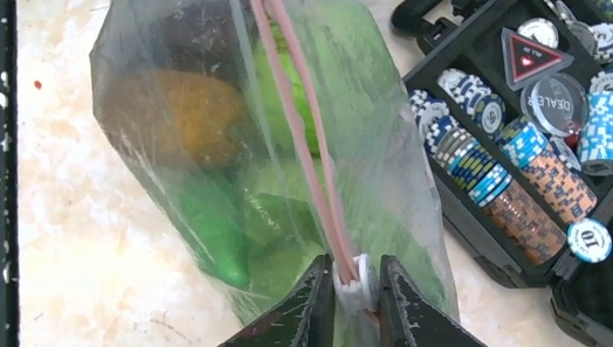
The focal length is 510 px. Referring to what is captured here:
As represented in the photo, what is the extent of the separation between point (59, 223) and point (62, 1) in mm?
177

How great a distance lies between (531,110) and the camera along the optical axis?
426mm

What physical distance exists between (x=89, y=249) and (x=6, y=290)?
0.185ft

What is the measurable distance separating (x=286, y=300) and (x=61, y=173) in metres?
0.337

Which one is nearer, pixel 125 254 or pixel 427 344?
pixel 427 344

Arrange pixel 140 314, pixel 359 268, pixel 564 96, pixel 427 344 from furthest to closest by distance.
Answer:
pixel 564 96
pixel 140 314
pixel 359 268
pixel 427 344

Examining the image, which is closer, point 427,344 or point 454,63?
point 427,344

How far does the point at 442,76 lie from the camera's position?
0.437m

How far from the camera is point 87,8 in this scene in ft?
1.418

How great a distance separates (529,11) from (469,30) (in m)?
0.083

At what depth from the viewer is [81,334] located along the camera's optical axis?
0.371m

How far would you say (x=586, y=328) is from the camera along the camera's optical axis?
14.60 inches

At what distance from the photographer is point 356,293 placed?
128 millimetres

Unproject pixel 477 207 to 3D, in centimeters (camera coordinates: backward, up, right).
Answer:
(-39.8, -2.7, 14.0)

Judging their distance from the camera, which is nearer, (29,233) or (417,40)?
(29,233)

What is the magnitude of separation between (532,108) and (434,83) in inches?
3.62

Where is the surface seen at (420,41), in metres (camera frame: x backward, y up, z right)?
(-0.448, 0.118, 0.103)

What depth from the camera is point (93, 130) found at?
1.341 ft

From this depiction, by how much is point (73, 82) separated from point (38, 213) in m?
0.103

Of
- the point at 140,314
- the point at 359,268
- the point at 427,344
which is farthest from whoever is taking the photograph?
the point at 140,314

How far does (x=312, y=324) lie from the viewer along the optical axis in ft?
0.322

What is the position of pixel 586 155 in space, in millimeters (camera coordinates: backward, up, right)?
(-418, 16, 247)

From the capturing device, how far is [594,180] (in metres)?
0.439
